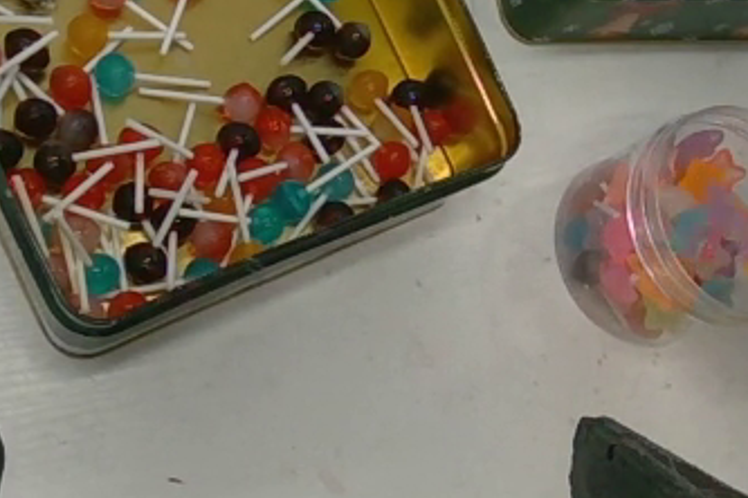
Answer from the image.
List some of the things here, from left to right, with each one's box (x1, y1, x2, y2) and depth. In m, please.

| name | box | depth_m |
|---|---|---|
| small lollipop | [94, 54, 137, 101] | 0.332 |
| small lollipop | [281, 9, 337, 67] | 0.360 |

